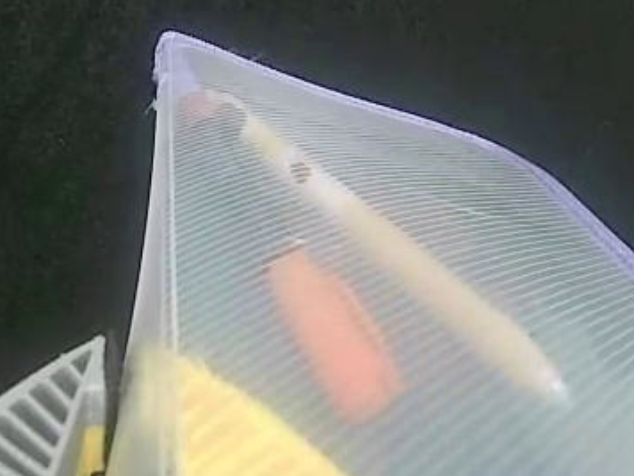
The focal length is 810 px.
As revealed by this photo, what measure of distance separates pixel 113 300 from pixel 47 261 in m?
0.02

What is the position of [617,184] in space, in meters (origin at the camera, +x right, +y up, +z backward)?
(0.107, 0.019, -0.313)

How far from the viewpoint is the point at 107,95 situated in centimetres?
23.8

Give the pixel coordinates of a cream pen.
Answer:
(398, 273)

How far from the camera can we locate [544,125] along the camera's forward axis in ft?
1.00

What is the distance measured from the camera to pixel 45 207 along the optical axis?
0.23 meters

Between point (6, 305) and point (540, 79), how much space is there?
20.1cm

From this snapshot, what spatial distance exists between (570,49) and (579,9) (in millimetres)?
16

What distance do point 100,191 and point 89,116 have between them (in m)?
0.02

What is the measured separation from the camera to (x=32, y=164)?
0.23m

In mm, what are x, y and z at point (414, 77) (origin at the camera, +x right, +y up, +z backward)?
(33, 55, -287)

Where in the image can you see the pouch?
(453,362)

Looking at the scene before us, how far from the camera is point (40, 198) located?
0.743 ft

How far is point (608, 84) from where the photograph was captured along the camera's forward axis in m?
0.32

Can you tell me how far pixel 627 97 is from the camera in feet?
1.04

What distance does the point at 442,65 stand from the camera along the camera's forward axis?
11.43 inches
